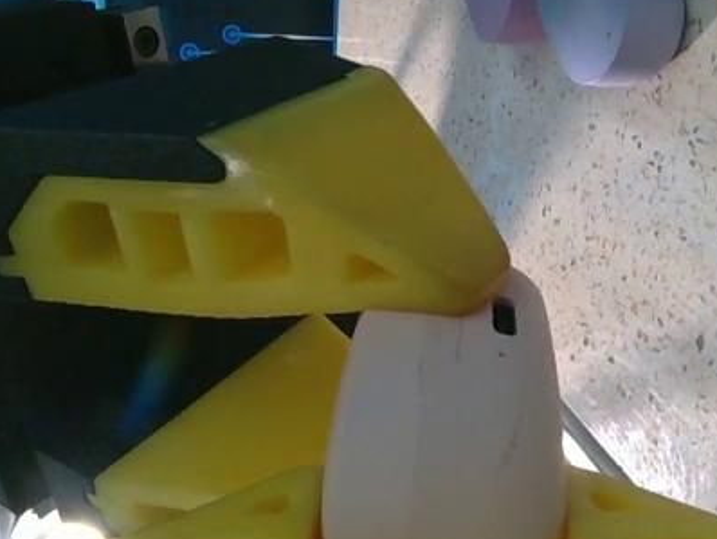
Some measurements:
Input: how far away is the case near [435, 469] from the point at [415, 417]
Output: About 0.6 cm
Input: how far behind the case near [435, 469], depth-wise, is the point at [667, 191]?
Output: About 13.9 cm
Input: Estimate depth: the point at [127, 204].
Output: About 9.0 cm
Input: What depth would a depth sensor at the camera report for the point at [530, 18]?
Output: About 25.9 cm
